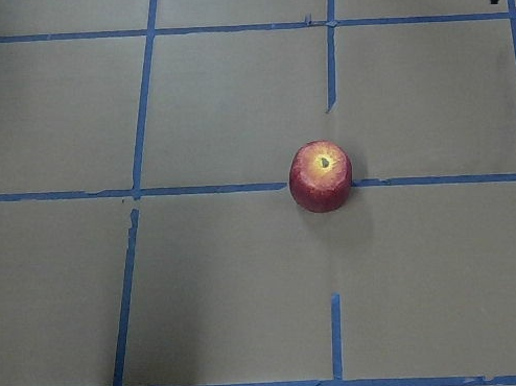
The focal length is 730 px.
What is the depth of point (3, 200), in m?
0.903
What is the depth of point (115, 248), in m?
0.865
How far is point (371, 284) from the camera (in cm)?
83.0
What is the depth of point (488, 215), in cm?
86.1
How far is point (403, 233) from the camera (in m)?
0.855
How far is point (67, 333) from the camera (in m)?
0.828
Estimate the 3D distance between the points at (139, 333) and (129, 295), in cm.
4.6
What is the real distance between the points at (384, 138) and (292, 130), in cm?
11.6
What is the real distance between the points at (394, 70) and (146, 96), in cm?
32.3
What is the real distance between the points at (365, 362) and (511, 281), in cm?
19.0
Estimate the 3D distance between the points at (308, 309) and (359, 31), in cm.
38.5
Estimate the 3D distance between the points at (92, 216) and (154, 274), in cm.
11.4
